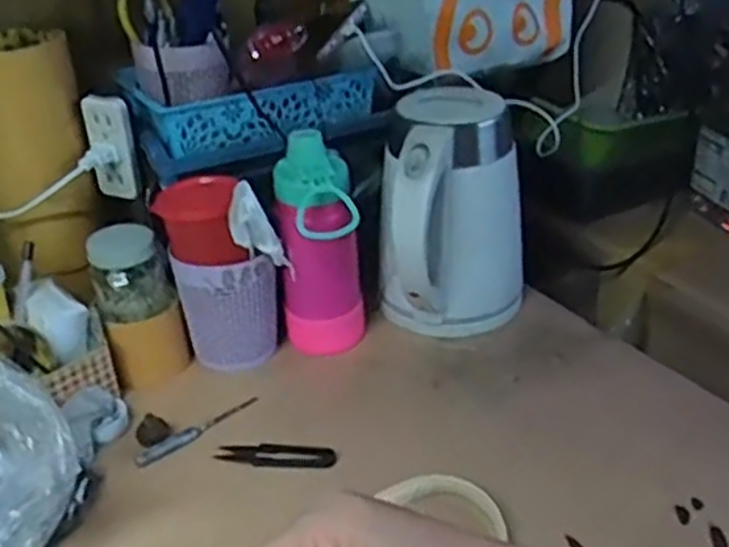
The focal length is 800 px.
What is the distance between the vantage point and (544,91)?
1.005 m

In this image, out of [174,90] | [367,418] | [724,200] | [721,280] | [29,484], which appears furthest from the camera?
[724,200]

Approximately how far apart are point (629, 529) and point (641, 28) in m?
0.706

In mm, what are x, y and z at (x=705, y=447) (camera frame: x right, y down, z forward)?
(267, 136, 621)

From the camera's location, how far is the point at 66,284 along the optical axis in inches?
30.70

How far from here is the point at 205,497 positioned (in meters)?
0.624

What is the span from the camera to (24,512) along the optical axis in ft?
1.705

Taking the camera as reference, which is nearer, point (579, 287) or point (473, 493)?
point (473, 493)

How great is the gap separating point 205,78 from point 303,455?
37.8 cm

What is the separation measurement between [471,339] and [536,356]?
7.0 centimetres

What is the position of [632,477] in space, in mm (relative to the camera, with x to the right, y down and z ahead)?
(202, 155, 601)

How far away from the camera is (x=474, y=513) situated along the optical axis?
1.932ft

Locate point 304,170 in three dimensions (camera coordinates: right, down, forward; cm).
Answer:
(-5.2, -9.0, 69.9)

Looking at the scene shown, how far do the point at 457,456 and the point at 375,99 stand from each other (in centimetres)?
40.0

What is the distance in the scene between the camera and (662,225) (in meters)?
1.029

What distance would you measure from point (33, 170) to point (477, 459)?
0.476 metres

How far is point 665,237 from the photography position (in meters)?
1.014

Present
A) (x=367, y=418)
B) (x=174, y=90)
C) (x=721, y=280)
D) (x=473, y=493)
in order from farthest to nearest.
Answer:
(x=721, y=280) → (x=174, y=90) → (x=367, y=418) → (x=473, y=493)

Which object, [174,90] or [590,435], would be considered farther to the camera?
[174,90]

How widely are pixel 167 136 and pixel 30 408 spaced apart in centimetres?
30.0

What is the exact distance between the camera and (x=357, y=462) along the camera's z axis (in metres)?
0.650

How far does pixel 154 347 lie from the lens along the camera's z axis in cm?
74.3

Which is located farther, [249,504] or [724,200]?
[724,200]
